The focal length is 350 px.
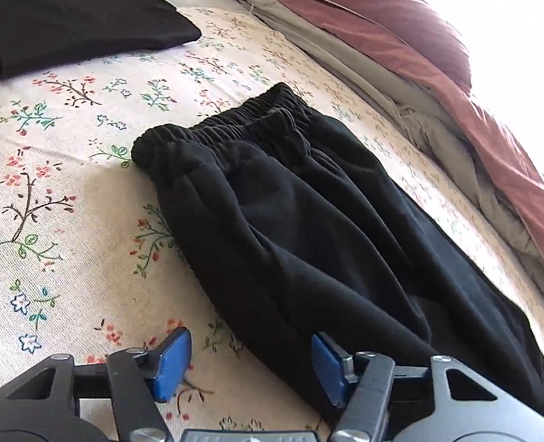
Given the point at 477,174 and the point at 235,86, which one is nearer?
the point at 235,86

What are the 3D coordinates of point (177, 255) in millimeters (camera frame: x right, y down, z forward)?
(-54, 19, 190)

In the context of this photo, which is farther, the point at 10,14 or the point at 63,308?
the point at 10,14

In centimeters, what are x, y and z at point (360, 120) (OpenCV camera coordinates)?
(14.7, -16.9, 54.6)

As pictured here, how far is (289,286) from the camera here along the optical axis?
0.552 feet

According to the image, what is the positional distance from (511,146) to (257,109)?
0.712 metres

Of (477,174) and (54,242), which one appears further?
(477,174)

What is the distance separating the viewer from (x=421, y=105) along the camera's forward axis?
0.689m

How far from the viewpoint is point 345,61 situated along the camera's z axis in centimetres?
70.9

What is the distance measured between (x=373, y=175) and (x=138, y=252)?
8.30 inches

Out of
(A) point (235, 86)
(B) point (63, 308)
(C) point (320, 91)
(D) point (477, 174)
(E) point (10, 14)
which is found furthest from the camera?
(D) point (477, 174)

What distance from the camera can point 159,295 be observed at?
0.168 meters

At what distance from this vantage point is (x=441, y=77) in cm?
66.9

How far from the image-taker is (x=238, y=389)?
158 millimetres

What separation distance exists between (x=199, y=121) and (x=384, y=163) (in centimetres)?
28.8

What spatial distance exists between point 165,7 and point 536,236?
0.905 meters

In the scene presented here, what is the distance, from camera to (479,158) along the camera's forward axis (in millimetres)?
690

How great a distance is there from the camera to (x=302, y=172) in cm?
26.3

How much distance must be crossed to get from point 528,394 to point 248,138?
1.314 feet

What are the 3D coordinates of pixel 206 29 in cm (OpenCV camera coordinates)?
(-9.4, -29.4, 46.2)

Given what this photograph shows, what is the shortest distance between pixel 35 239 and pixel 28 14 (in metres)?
0.231

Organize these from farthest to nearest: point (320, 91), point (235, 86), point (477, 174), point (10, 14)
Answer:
point (477, 174) → point (320, 91) → point (235, 86) → point (10, 14)

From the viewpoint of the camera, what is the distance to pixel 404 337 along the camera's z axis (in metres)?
0.165
